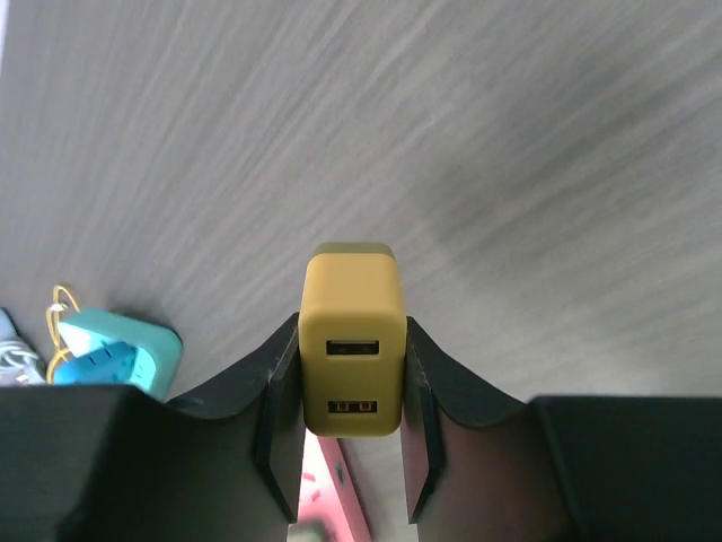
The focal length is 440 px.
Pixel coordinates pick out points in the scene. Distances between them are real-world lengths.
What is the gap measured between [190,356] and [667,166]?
0.365m

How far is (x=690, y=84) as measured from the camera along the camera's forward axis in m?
0.140

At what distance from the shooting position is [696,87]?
14.0 centimetres

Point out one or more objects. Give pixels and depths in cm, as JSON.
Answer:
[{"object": "yellow USB plug", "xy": [351, 340], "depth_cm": 10.6}]

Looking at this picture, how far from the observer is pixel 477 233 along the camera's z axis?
0.197 m

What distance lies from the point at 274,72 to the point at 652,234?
197 mm

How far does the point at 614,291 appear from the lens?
171 millimetres

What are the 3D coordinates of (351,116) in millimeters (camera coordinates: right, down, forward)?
(-6, -76, 219)

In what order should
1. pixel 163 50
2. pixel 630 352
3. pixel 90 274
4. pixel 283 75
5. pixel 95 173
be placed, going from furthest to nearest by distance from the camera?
pixel 90 274 → pixel 95 173 → pixel 163 50 → pixel 283 75 → pixel 630 352

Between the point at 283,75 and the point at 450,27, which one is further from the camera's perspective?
the point at 283,75

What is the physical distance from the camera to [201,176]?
0.996 ft

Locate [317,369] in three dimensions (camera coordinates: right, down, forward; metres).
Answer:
(-0.010, 0.021, 0.093)

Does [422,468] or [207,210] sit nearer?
[422,468]

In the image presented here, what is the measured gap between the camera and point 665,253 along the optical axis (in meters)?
0.157

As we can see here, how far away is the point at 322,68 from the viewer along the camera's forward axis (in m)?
0.221

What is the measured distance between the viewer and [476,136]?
18.5 centimetres

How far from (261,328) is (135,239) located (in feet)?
0.527

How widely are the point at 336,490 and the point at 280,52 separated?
0.259 meters
